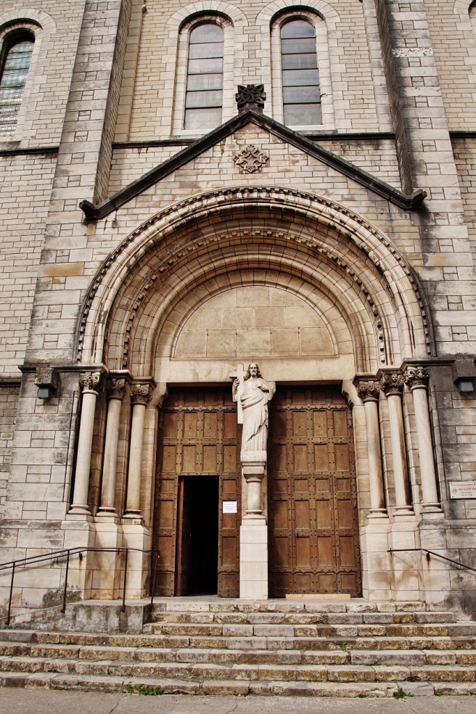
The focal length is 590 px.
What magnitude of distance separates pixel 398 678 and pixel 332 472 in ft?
14.7

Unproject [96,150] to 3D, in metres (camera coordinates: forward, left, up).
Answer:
(10.98, 2.62, 3.82)

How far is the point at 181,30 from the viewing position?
13692 mm

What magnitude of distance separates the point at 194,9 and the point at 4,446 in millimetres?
10659

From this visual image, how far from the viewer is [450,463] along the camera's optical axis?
8497 mm

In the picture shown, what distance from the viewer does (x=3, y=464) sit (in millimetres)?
9977

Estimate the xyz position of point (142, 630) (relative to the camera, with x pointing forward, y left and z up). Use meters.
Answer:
(6.90, 1.10, -3.15)

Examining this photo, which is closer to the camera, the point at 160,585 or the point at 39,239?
the point at 160,585

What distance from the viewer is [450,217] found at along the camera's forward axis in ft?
32.9

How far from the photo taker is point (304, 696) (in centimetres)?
550

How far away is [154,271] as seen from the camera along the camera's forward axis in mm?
10460

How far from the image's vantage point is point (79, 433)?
9123 millimetres

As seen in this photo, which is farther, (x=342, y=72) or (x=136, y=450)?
(x=342, y=72)

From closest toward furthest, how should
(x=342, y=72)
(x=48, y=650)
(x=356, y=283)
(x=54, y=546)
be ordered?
(x=48, y=650) → (x=54, y=546) → (x=356, y=283) → (x=342, y=72)

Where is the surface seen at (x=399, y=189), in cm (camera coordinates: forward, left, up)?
(1113, -305, 317)

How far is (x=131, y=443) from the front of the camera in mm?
9874

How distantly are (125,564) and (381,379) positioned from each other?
4.82 meters

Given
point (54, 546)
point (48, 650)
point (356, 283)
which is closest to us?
point (48, 650)

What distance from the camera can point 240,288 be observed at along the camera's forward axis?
11.3 meters

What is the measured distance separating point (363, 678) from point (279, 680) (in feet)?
2.67

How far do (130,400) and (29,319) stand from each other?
270 centimetres

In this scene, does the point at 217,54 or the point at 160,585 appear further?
the point at 217,54

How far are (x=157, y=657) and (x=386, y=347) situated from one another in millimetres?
5756
